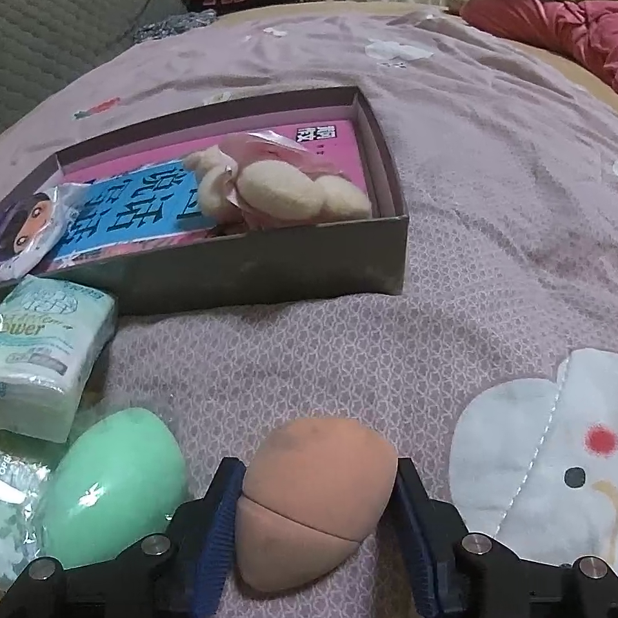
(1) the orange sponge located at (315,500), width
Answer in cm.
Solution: 3.7 cm
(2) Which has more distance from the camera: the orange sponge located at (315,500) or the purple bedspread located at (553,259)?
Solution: the purple bedspread
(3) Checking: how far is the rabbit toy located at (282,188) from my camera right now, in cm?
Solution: 12.3 cm
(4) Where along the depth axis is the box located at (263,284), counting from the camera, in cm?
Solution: 15.4 cm
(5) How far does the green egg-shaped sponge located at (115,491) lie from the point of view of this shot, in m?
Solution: 0.092 m
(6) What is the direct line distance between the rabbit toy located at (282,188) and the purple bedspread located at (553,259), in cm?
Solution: 14.5 cm
